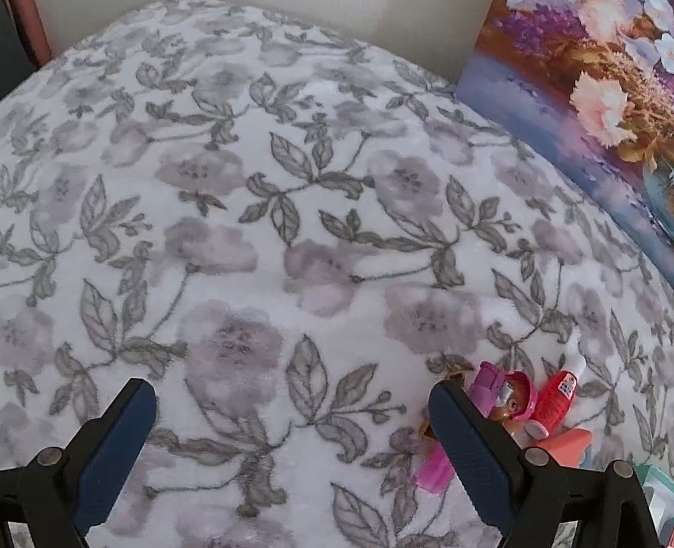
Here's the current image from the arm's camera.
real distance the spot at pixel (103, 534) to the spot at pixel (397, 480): 189 millimeters
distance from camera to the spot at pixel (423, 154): 301 millimeters
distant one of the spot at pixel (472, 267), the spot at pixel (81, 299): The spot at pixel (472, 267)
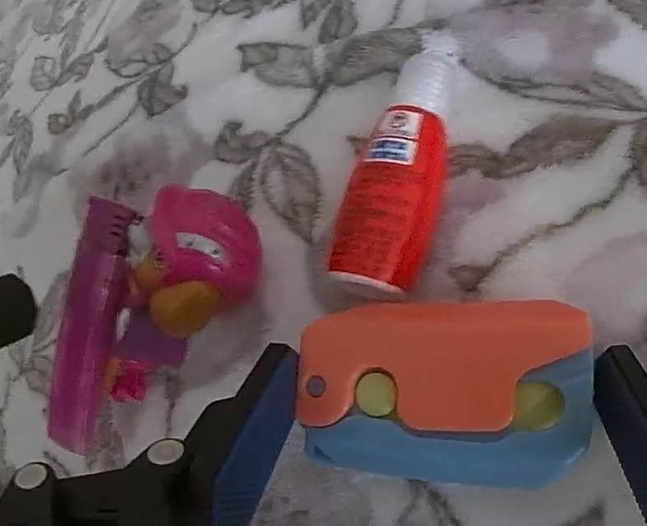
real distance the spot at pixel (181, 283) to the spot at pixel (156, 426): 58 millimeters
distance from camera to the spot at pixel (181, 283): 138 millimeters
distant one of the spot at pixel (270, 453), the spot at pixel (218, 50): The spot at pixel (218, 50)
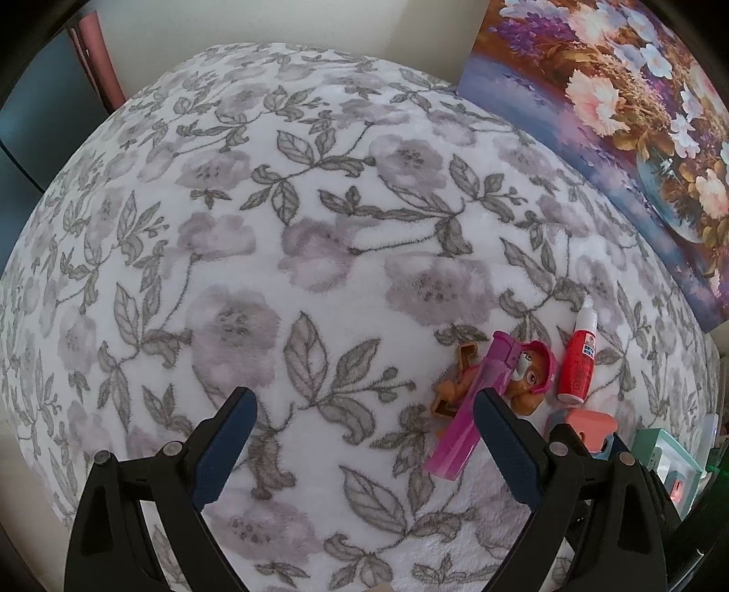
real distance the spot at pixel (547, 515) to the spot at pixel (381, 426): 115 millimeters
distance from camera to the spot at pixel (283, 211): 183 millimeters
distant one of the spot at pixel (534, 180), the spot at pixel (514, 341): The spot at pixel (534, 180)
